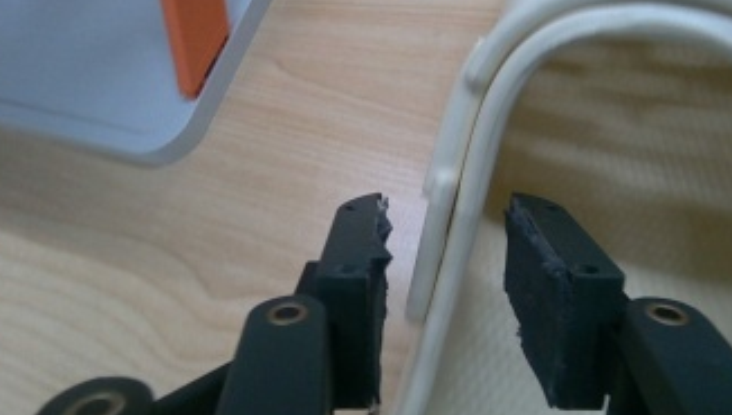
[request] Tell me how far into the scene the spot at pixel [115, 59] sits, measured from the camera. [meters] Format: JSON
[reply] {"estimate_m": 0.250}
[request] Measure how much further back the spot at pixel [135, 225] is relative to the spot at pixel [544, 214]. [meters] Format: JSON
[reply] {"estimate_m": 0.127}
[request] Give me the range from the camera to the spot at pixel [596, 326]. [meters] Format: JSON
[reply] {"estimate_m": 0.073}
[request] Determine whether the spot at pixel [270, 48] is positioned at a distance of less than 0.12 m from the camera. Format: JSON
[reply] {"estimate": false}
